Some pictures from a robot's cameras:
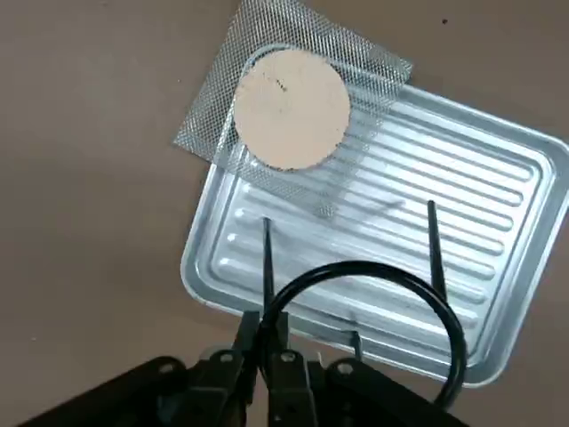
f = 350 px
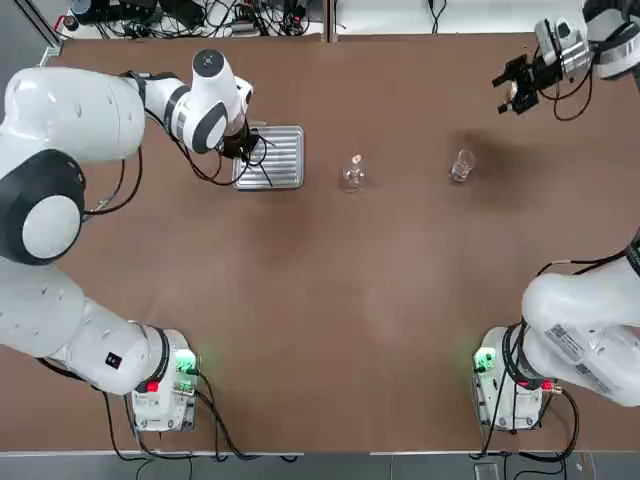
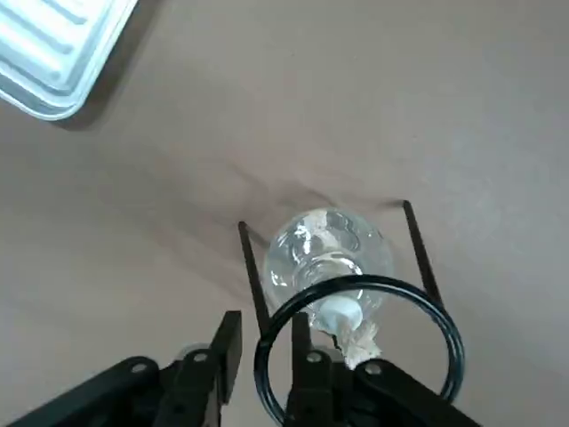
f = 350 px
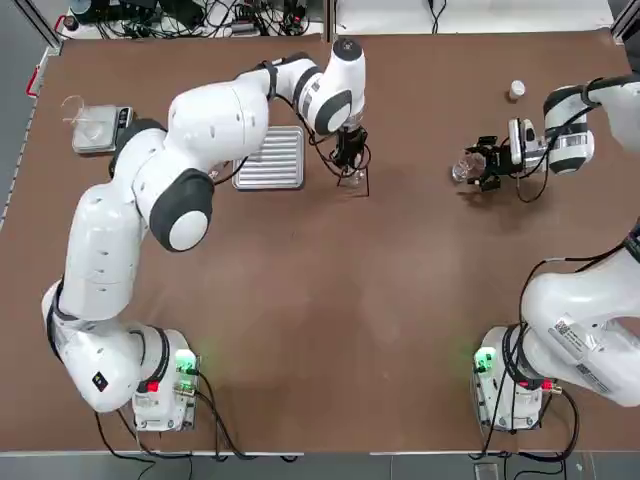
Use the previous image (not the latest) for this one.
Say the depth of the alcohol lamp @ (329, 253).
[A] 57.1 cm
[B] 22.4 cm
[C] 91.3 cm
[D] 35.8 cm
B
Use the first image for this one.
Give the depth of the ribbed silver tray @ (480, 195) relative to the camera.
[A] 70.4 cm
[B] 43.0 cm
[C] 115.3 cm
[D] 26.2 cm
D
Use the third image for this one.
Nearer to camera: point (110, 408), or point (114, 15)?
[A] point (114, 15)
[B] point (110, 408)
B
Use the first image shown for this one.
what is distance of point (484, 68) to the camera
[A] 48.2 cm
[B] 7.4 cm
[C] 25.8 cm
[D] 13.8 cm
C
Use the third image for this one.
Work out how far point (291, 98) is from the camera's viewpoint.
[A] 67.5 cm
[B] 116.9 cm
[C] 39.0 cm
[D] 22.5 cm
D
